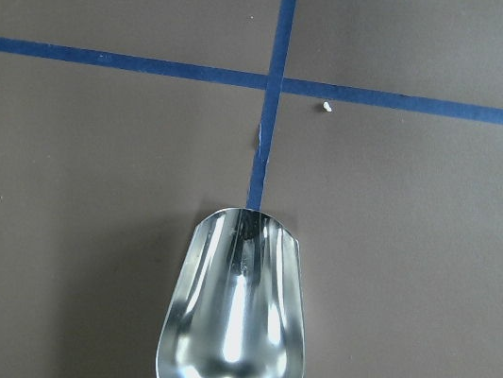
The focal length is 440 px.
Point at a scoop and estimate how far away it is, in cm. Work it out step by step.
Position in the image: (229, 361)
Opposite edges: (166, 315), (302, 315)
Size in the image = 302 - 166 = 136 px
Actual size ~ 9.4 cm
Depth = focal length * actual size / size in the image = 440 * 9.4 / 136 = 30.4 cm
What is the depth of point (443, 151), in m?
0.300
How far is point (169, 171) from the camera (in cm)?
31.6
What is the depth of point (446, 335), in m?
0.314
